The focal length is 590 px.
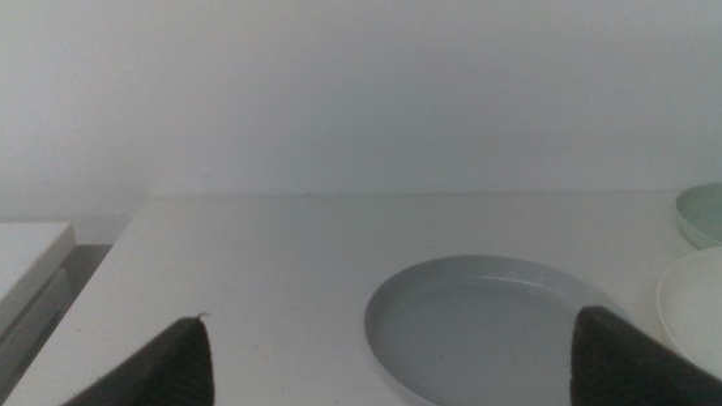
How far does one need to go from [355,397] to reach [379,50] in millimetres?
343

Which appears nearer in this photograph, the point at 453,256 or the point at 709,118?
the point at 453,256

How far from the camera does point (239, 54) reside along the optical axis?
575mm

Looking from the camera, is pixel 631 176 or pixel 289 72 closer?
pixel 289 72

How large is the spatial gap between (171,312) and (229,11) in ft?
0.93

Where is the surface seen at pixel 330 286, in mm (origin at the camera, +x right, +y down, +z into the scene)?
(-24, 68, 477)

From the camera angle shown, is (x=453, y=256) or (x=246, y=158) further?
(x=246, y=158)

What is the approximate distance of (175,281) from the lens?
48.7 cm

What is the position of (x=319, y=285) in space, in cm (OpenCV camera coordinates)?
(-3.4, 6.6, 47.7)

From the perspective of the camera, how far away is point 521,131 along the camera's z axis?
61.3 centimetres

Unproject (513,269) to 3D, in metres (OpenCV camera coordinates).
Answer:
(0.122, 0.053, 0.468)

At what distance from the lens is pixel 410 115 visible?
604 mm

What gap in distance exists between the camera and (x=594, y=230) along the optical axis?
1.838 ft

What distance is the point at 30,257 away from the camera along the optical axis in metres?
0.51

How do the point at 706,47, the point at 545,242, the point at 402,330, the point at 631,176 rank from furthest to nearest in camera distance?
the point at 631,176 → the point at 706,47 → the point at 545,242 → the point at 402,330

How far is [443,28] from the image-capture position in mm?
566

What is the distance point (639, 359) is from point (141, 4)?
0.56 meters

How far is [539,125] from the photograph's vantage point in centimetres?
61.2

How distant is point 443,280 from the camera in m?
0.47

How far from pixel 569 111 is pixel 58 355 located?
1.654ft

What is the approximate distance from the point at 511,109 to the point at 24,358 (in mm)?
492

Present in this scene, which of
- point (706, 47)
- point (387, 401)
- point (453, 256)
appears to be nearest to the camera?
point (387, 401)

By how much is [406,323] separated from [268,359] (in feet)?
0.33
